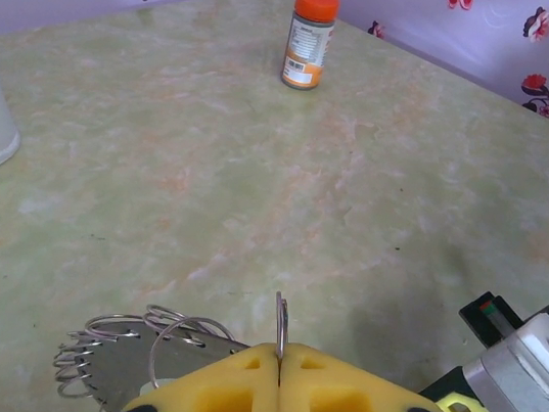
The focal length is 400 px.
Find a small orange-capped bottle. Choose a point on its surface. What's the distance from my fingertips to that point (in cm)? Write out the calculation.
Where the fingertips would meet: pixel (279, 340), depth ≈ 9.5 cm
Small orange-capped bottle: pixel (317, 7), depth ≈ 45.9 cm
Forward = object depth - fingertip depth = 45.9 - 9.5 = 36.4 cm
Right of the fingertips ≈ 4.8 cm
Down from the fingertips ≈ -26.7 cm
Straight-line distance = sqrt(forward^2 + right^2 + down^2) = sqrt(36.4^2 + 4.8^2 + (-26.7)^2) = 45.4 cm
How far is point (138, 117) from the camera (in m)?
0.43
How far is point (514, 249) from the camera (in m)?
0.38
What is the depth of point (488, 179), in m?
0.46
